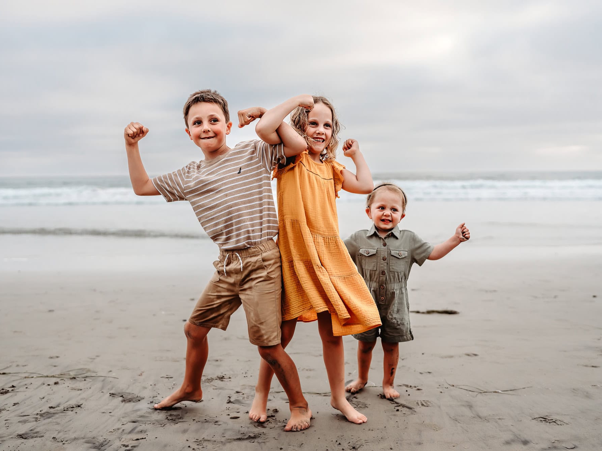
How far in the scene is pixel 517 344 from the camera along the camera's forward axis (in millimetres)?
4174

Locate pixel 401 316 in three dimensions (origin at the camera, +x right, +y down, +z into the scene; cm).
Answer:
(63, 57, 318)

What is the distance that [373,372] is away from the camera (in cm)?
368

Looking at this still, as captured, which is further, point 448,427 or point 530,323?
point 530,323

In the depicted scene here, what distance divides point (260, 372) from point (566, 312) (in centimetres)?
350

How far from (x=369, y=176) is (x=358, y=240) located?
1.77ft

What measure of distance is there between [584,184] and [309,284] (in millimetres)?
24506

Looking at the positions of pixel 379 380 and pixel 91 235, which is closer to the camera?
pixel 379 380

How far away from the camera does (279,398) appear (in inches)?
129

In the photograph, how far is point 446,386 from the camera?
132 inches

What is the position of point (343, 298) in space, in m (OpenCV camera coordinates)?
(0.24, 0.40, 2.78)

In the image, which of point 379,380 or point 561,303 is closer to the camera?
point 379,380

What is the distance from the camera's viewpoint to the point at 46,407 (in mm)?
3024

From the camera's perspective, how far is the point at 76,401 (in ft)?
10.2

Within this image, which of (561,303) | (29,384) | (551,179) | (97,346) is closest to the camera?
(29,384)

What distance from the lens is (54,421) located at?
9.34 ft

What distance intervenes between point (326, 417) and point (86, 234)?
383 inches

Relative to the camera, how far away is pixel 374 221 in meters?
3.32

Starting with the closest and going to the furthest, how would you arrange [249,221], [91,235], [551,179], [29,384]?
1. [249,221]
2. [29,384]
3. [91,235]
4. [551,179]

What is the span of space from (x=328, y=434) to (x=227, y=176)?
151 cm

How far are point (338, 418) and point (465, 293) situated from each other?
11.2 feet

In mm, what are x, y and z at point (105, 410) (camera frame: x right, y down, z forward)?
(-1174, 1114, 3000)

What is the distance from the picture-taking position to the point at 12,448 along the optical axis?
8.30 ft
